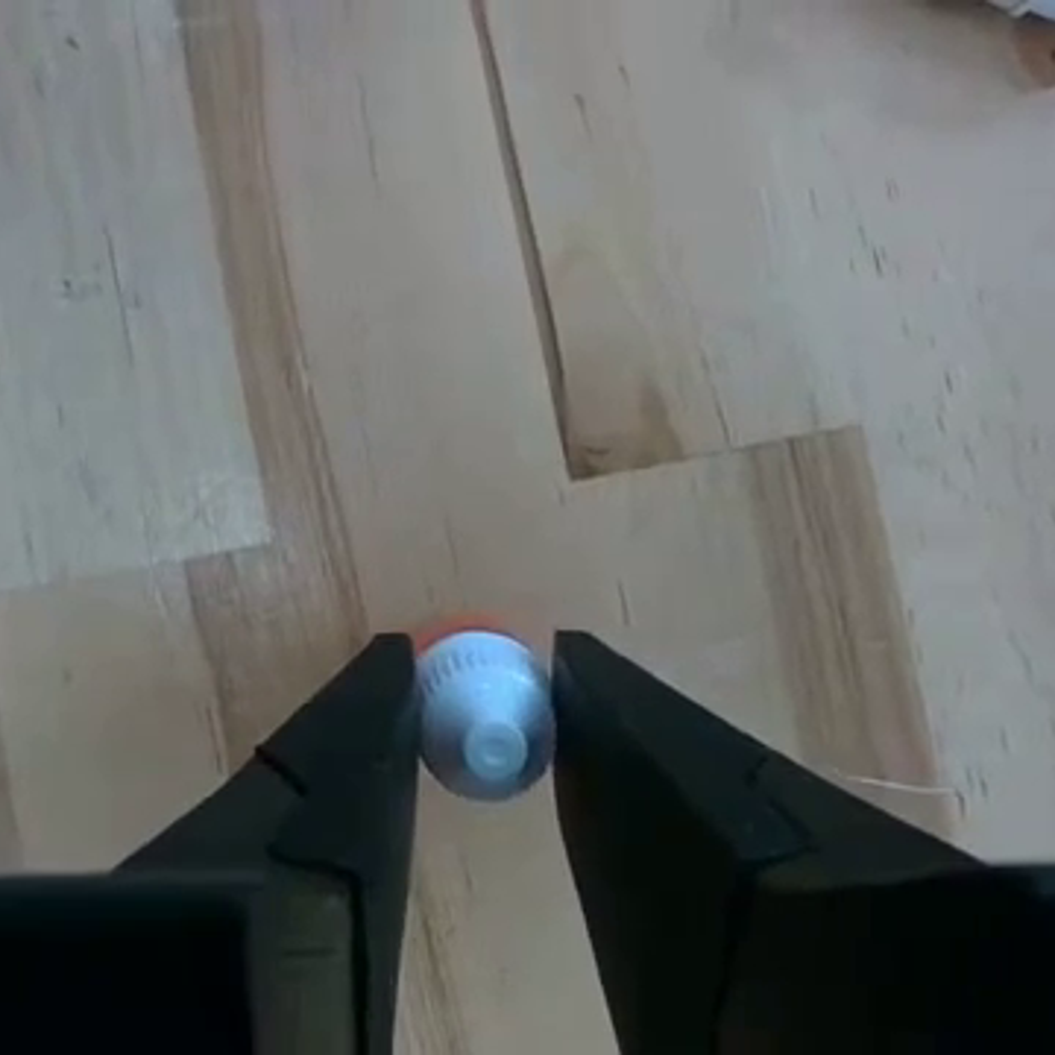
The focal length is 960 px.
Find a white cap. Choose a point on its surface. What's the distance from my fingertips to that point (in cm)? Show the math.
Where the fingertips would meet: pixel (501, 684), depth ~ 10.9 cm
White cap: pixel (476, 719), depth ~ 9.6 cm
Forward = object depth - fingertip depth = 9.6 - 10.9 = -1.3 cm
Right of the fingertips ~ -0.4 cm
Down from the fingertips ~ 0.1 cm
Straight-line distance = sqrt(forward**2 + right**2 + down**2) = sqrt((-1.3)**2 + (-0.4)**2 + 0.1**2) = 1.4 cm
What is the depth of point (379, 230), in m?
0.140
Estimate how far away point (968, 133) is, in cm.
14.0
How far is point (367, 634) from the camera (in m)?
0.137
